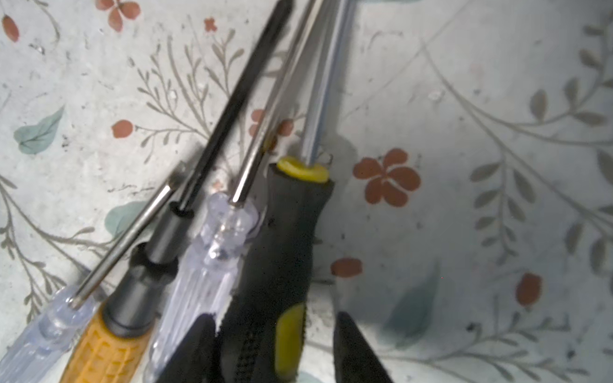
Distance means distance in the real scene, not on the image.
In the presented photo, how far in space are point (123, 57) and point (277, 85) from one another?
0.050m

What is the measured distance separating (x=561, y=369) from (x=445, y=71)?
0.087 m

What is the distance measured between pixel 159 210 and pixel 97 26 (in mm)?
58

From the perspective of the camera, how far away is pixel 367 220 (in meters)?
0.096

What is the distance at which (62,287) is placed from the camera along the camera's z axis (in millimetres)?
121

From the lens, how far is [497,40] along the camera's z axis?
0.255 feet

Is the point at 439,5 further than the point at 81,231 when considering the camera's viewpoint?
No

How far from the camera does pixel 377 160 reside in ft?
0.297

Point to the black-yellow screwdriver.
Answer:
(289, 228)

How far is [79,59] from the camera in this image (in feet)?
0.298

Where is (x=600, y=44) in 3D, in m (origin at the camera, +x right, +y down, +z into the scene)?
(0.067, -0.032, 0.076)

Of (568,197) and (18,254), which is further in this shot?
(18,254)

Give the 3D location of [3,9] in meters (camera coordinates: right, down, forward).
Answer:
(-0.101, -0.056, 0.088)

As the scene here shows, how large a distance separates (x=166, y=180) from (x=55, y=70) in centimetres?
5.1

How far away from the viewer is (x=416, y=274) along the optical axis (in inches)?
3.93

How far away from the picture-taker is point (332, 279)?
104mm

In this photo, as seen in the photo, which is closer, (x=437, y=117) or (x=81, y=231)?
(x=437, y=117)

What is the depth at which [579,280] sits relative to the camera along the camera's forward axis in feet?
0.310
